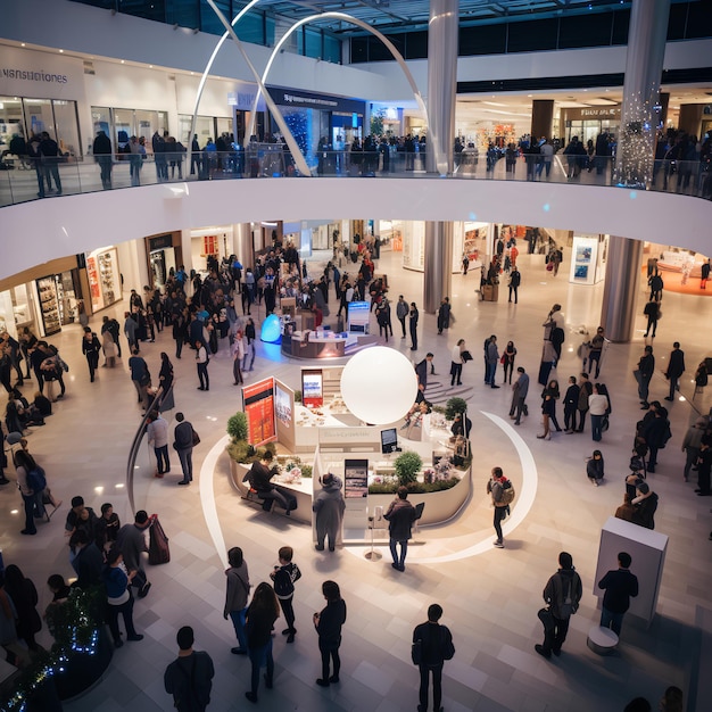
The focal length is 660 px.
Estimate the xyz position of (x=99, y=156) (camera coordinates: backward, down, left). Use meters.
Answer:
(-14.29, -4.31, 5.54)

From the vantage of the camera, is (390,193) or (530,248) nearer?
(390,193)

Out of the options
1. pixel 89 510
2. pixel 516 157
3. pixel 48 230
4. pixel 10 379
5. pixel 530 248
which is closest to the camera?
pixel 89 510

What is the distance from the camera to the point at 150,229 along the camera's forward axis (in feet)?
53.6

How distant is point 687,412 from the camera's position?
14688mm

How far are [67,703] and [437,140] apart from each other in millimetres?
18115

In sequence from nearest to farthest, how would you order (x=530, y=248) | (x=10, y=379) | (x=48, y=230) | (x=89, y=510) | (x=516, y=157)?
(x=89, y=510)
(x=48, y=230)
(x=10, y=379)
(x=516, y=157)
(x=530, y=248)

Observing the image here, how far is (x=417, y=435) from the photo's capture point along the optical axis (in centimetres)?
1259

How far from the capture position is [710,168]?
42.8 feet

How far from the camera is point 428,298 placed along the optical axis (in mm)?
23875

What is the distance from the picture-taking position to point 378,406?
1071 centimetres

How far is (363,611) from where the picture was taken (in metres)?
8.49

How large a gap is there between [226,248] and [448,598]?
23954mm

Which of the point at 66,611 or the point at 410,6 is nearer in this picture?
the point at 66,611

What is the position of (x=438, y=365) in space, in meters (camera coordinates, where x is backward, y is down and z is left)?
(-17.84, 0.26, -2.22)

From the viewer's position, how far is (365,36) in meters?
33.6

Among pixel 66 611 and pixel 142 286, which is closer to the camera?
pixel 66 611

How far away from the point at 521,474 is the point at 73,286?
1531cm

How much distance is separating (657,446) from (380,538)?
5451mm

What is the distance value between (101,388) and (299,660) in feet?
33.2

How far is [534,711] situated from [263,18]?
28.5m

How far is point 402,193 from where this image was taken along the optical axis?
19.6m

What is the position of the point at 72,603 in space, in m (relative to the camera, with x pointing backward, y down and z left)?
(-6.51, 2.43, 2.79)
